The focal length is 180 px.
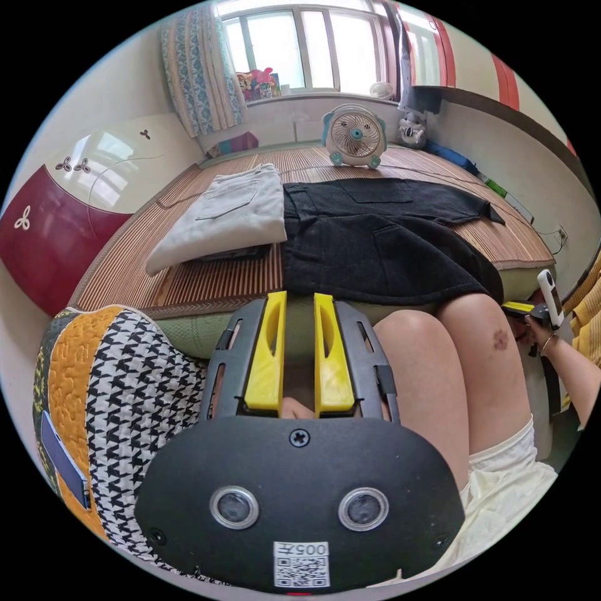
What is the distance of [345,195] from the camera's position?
0.540m

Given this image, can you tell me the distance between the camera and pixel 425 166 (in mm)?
821

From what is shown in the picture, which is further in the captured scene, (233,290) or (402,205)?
(402,205)

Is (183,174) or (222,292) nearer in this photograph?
(222,292)

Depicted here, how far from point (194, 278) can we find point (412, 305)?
0.535 metres

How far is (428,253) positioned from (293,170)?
0.793 metres

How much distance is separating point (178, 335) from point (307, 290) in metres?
0.315

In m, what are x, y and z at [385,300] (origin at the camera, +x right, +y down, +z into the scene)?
(0.176, -0.010, 0.350)

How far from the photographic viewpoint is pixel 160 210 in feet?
2.415

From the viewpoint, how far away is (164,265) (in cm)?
35.2

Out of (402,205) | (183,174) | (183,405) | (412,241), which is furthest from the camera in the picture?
(183,174)

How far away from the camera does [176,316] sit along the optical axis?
35.3cm

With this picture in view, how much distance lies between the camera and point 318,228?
0.427 m

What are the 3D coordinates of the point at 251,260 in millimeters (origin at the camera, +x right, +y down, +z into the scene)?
(-132, -116, 437)

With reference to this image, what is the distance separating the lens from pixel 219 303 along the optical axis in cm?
37.1

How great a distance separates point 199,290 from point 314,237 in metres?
0.312

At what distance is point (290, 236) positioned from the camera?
411 millimetres

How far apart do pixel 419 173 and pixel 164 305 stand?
1345mm

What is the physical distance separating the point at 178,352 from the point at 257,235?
0.318 meters

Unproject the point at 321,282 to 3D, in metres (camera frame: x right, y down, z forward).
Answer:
(0.037, -0.047, 0.357)

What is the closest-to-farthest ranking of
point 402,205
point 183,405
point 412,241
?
1. point 183,405
2. point 412,241
3. point 402,205

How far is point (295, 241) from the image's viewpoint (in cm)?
40.2
